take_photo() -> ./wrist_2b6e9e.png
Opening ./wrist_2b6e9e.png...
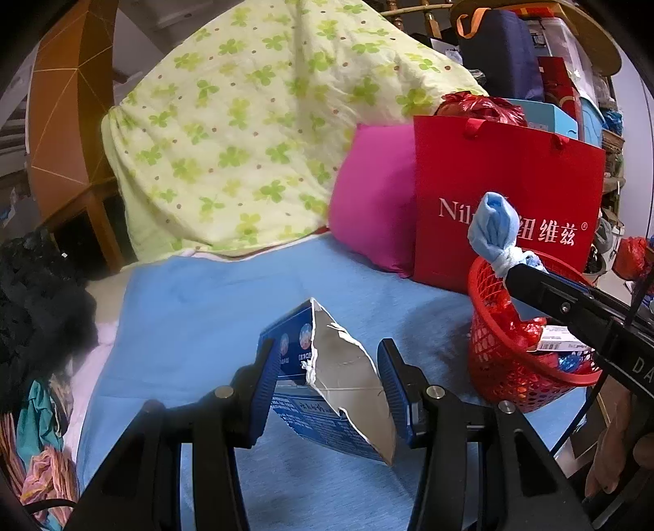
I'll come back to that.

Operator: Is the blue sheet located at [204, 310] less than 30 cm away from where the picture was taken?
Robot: Nope.
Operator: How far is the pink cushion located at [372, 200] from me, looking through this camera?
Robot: 52.4 cm.
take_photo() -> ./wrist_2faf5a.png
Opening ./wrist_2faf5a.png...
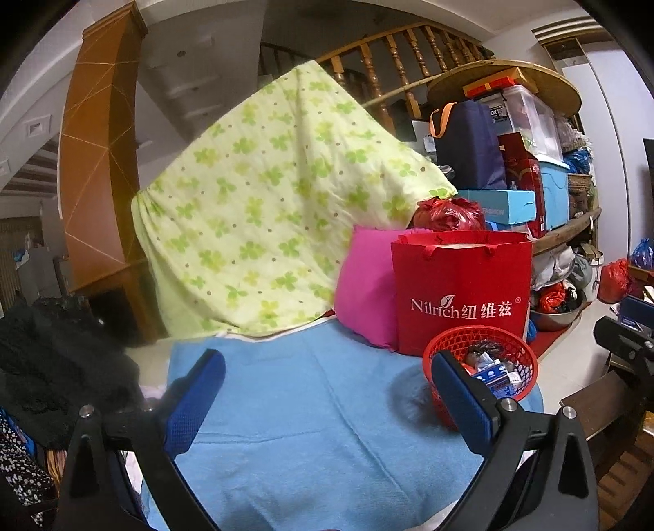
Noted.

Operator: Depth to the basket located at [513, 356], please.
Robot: 41.3 cm.
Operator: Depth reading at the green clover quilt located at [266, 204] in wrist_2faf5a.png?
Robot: 116.8 cm.
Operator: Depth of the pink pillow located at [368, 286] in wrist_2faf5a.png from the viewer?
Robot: 76.2 cm.
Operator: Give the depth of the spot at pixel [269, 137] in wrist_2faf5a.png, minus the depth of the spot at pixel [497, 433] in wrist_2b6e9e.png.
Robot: 107.0 cm.
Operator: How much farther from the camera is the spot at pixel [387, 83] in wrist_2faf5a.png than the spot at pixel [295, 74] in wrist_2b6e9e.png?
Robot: 147.9 cm.
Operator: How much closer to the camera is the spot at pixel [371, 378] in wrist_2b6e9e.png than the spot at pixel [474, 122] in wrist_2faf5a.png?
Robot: 52.7 cm.
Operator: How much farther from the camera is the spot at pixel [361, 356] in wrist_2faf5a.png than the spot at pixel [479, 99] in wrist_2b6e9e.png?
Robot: 37.2 cm.
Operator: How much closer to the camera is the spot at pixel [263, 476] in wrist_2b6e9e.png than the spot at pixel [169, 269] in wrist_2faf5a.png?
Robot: 79.6 cm.
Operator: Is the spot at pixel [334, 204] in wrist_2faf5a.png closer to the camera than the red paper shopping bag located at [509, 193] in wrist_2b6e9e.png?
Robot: Nope.
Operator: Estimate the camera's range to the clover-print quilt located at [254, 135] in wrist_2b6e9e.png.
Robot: 86.2 cm.
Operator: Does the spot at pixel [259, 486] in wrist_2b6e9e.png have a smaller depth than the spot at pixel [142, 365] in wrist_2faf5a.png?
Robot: Yep.
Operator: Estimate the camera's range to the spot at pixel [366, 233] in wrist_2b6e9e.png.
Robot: 55.9 cm.
